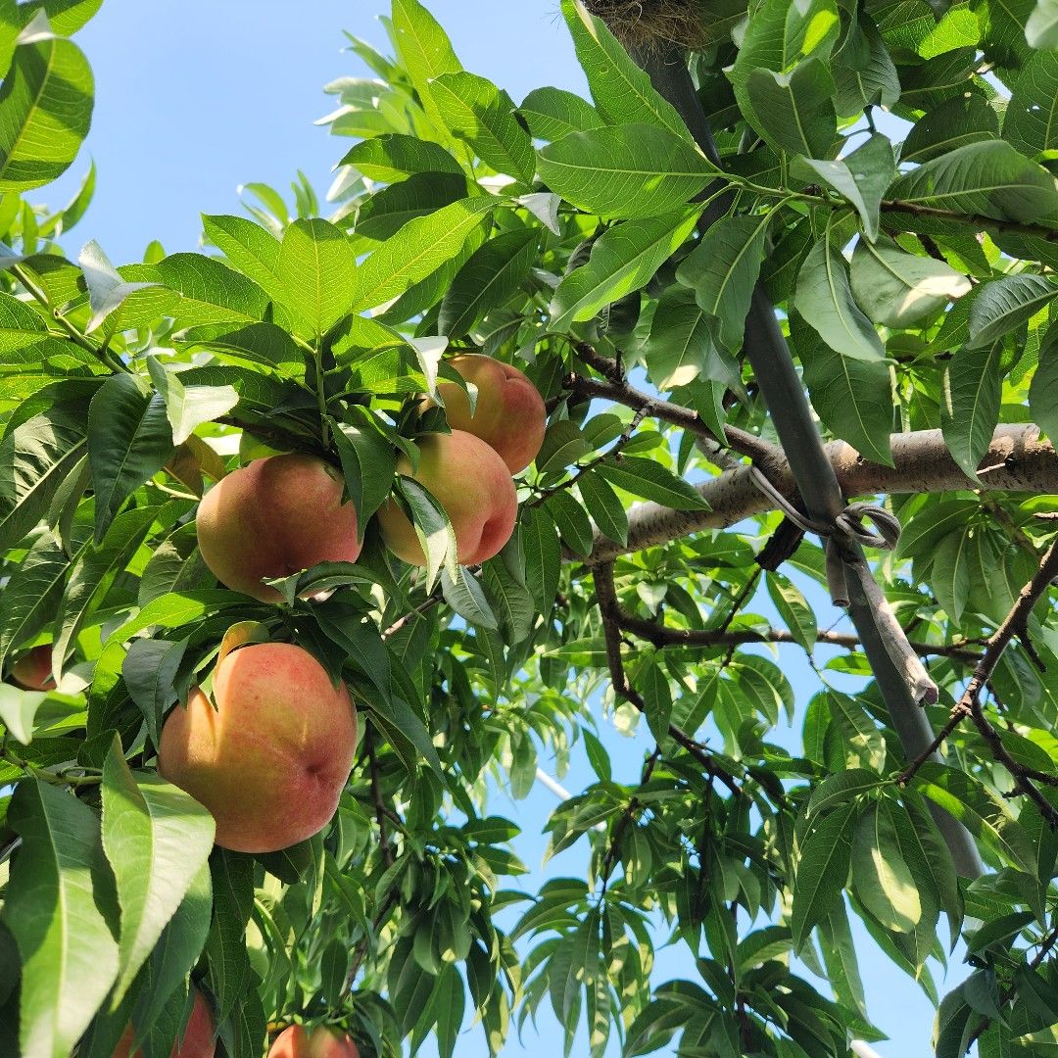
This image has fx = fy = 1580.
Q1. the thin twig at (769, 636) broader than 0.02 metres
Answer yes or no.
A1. no

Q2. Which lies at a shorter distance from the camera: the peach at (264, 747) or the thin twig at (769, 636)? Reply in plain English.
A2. Of the peach at (264, 747) and the thin twig at (769, 636), the one in front from the camera's view is the peach.

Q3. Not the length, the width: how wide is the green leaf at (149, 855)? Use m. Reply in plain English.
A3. The green leaf at (149, 855) is roughly 0.033 metres across.

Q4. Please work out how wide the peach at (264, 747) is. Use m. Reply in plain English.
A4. The peach at (264, 747) is approximately 0.075 metres in width.

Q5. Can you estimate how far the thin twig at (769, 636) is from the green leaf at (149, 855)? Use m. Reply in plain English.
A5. distance from the green leaf at (149, 855) to the thin twig at (769, 636) is roughly 0.661 metres

